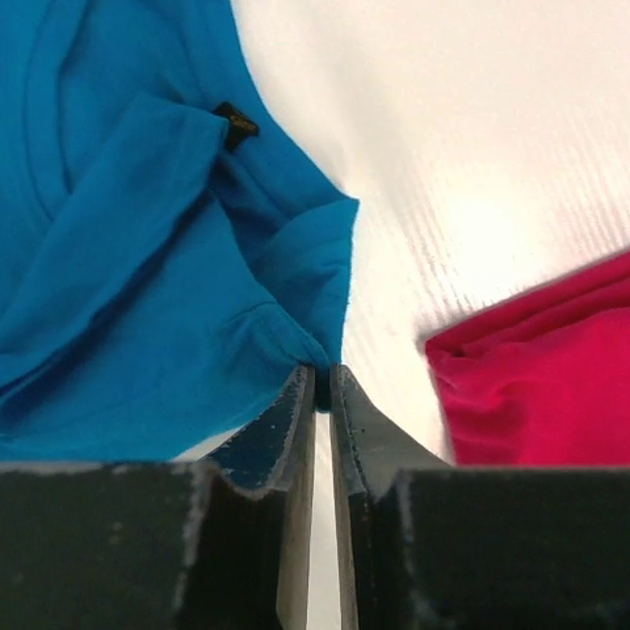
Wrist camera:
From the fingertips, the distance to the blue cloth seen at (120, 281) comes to eleven centimetres.
